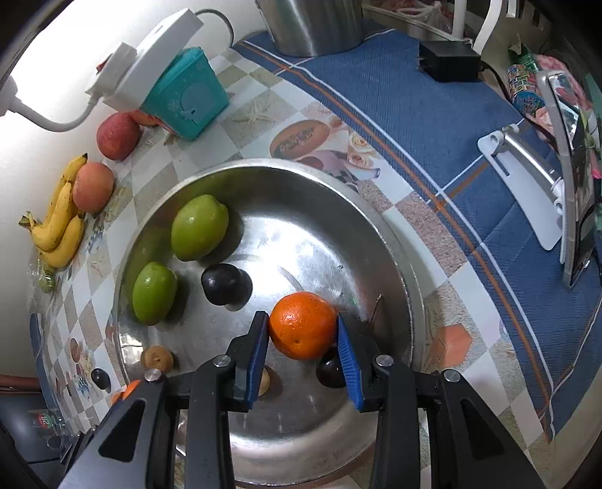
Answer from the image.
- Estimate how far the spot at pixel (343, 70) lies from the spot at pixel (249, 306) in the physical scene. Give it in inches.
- 9.8 inches
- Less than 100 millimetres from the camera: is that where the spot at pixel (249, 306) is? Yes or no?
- No
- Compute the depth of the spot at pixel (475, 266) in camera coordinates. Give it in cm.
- 12.3 centimetres
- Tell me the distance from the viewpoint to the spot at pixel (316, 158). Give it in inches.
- 6.5 inches
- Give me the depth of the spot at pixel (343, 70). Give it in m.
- 0.182 metres
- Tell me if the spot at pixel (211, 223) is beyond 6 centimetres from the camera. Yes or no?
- Yes
